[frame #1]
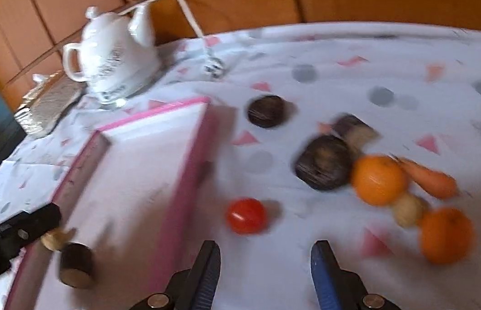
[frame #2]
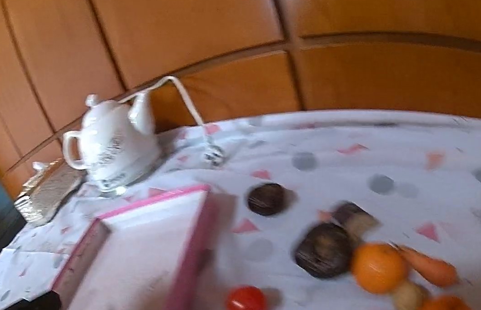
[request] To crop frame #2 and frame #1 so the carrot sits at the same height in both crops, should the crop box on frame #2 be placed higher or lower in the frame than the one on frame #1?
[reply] Lower
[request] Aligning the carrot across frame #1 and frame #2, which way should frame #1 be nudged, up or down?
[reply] Down
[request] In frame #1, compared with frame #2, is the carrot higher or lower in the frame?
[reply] Higher
